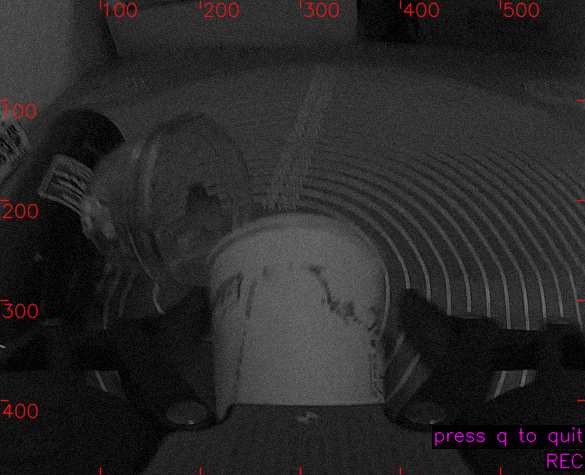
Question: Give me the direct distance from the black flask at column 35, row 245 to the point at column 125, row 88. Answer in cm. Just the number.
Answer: 31.7

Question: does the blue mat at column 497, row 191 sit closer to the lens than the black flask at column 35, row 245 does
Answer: No.

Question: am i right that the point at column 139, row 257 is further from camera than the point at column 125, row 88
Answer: No.

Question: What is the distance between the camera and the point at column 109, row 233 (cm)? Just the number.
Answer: 15.4

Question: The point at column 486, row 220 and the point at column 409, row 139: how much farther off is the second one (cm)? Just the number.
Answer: 6.2

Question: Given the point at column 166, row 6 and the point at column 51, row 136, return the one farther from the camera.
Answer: point at column 166, row 6

